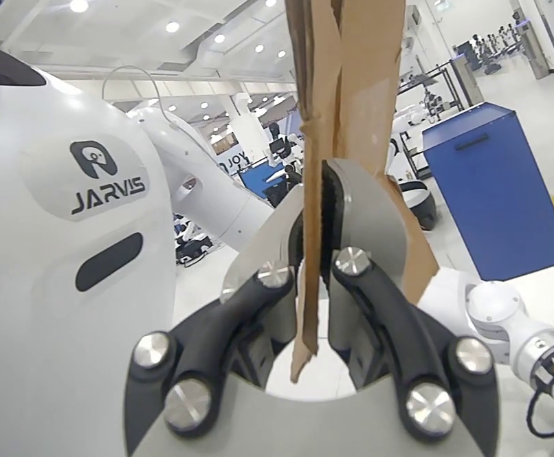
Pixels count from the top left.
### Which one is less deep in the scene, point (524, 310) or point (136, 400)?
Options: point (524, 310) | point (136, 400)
point (136, 400)

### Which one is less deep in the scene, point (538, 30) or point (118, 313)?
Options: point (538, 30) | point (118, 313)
point (118, 313)

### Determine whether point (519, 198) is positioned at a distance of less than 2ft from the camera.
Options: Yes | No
No

